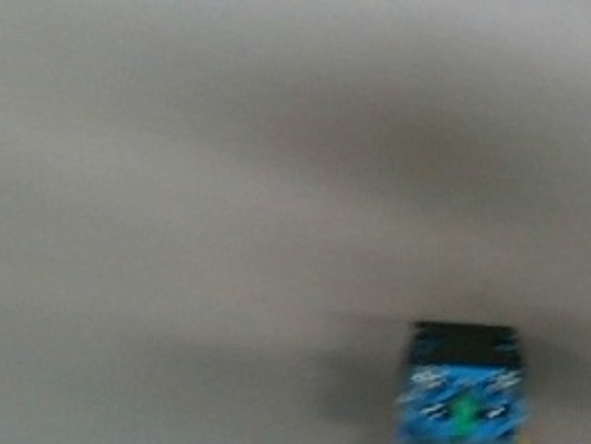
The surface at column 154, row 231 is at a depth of twenty-seven centimetres.
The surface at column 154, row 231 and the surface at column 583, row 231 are thirteen centimetres apart.
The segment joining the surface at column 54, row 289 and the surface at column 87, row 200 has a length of three centimetres.
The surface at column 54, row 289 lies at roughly twenty-eight centimetres from the camera.
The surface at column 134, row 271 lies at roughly twenty-seven centimetres from the camera.
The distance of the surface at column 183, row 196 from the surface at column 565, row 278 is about twelve centimetres.
